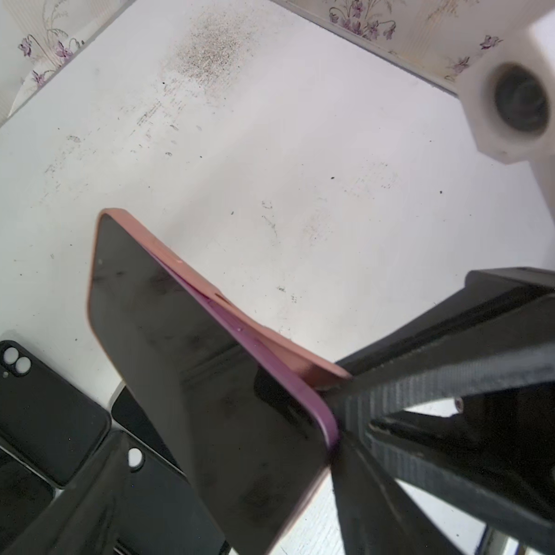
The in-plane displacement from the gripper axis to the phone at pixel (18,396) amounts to 221 millimetres to the left and 166 millimetres down.
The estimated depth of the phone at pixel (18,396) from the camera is 326 millimetres.
